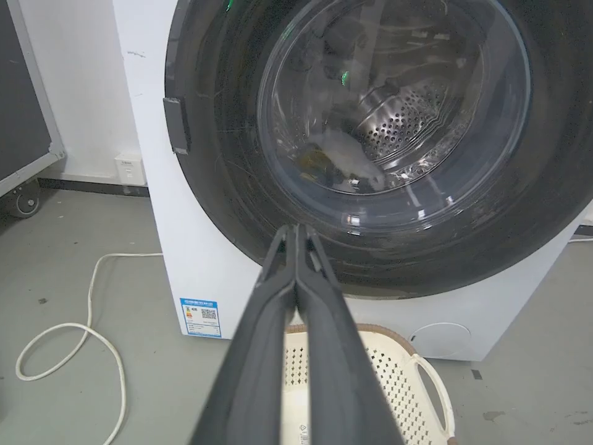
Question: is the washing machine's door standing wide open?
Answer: no, the round door looks shut.

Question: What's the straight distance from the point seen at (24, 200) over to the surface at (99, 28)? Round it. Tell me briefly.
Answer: 59 cm

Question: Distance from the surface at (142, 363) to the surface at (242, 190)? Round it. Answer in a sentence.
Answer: My estimate is 45 cm.

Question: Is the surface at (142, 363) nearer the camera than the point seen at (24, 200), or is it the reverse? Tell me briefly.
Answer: The surface at (142, 363).

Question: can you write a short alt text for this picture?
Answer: a gripper points toward a white front-loading washing machine with a pale laundry basket in front of it.

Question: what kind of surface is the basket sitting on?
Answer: a plain grey floor

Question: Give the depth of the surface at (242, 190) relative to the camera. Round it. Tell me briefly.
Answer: 38 cm from the camera.

